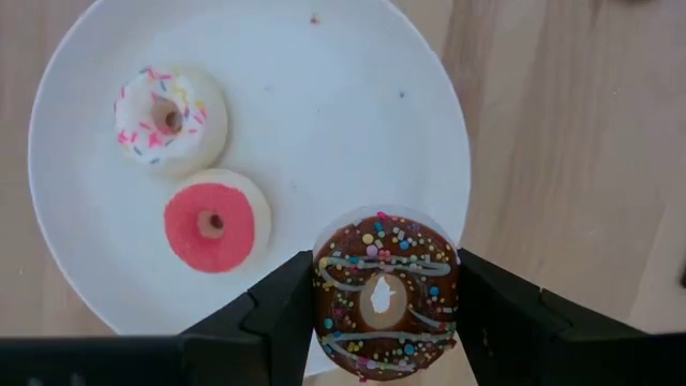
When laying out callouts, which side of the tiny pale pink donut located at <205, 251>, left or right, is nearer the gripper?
Right
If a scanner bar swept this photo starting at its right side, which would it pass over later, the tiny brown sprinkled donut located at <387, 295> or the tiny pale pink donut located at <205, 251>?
The tiny pale pink donut
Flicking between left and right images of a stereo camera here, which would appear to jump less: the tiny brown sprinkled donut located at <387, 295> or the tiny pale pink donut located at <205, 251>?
The tiny pale pink donut
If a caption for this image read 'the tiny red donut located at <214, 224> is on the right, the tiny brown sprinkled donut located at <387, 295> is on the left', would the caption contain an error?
Yes
